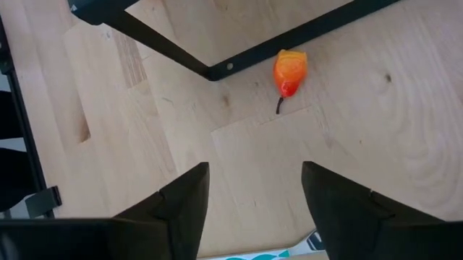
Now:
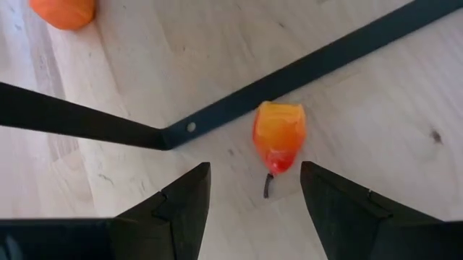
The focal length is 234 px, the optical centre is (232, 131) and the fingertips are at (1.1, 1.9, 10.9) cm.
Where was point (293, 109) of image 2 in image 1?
[300, 55]
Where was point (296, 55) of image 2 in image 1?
[305, 18]
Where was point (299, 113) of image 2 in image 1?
[304, 57]
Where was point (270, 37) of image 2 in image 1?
[289, 3]
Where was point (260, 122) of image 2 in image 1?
[279, 62]
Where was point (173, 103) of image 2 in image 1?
[217, 49]
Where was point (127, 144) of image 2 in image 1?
[184, 75]
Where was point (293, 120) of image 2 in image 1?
[299, 62]
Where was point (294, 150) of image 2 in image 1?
[298, 82]
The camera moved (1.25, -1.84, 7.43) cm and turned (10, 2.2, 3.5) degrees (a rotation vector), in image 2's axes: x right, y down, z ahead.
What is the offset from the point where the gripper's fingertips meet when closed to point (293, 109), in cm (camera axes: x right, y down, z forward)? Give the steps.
Same point in image 1: (300, 55)
Lens distortion: small
Corrected for the turn = (300, 55) rotated by (-10, -2.2, -3.5) degrees = (285, 95)
Shift in y = 95 − 109 = -14 px
Pixels from centre = 95 − 131 = -36 px
Depth = (focal length × move down − pixels from centre × move ahead) ÷ shift = (234 × (-1.84) − (-36) × 7.43) ÷ (-14) = (-430.56 − (-267.48)) ÷ (-14) = -163.08 ÷ (-14) = 11.6 cm
Right of the camera = (x − centre x) × depth ÷ focal length = (293 − 232) × 11.6 ÷ 234 = 3.0 cm
Down from the camera = (y − centre y) × depth ÷ focal length = (109 − 131) × 11.6 ÷ 234 = -1.1 cm
From the fingertips = (right, down, depth) − fingertips = (3.0, -1.1, 11.6) − (1.1, 1.9, 10.9) = (1.9, -3.0, 0.7) cm
If I closed now, would that point be between the fingertips? no
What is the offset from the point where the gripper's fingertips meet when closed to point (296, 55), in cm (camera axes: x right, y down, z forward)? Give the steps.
Same point in image 1: (305, 18)
Lens distortion: small, but there's too little parallax to triangulate reliably
Depth ≈ 13.4 cm
Right of the camera = (x − centre x) × depth ÷ focal length = (296 − 232) × 13.4 ÷ 234 = 3.7 cm
Down from the camera = (y − centre y) × depth ÷ focal length = (55 − 131) × 13.4 ÷ 234 = -4.4 cm
From the fingertips = (right, down, depth) − fingertips = (3.7, -4.4, 13.4) − (1.1, 1.9, 10.9) = (2.6, -6.3, 2.5) cm
If I closed now, would that point be between the fingertips? no
